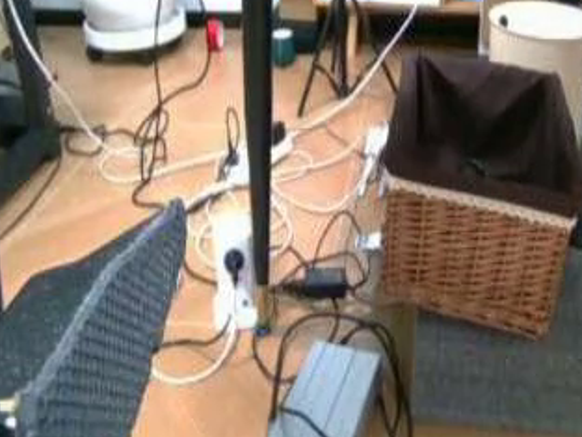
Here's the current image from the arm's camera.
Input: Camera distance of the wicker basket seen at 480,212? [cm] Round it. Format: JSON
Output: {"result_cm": 96}
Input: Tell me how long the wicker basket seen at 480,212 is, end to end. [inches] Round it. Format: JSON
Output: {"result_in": 12}
